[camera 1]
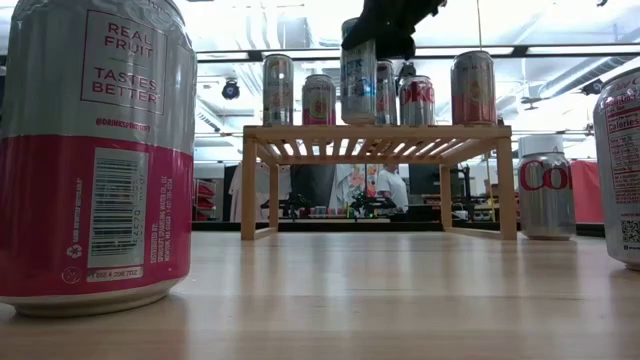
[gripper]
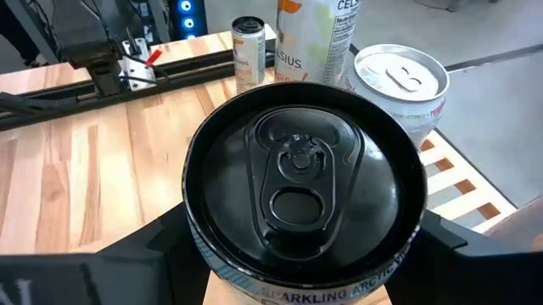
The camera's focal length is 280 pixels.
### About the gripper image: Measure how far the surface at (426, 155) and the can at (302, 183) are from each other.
roughly 25 centimeters

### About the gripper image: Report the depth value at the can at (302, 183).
roughly 7 centimeters

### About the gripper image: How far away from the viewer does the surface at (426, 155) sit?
roughly 28 centimeters

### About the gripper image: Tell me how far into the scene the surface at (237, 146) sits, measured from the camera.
roughly 9 centimeters

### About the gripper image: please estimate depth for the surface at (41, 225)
roughly 39 centimeters

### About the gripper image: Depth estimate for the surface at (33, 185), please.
roughly 43 centimeters

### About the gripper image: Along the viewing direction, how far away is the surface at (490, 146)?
roughly 160 centimeters

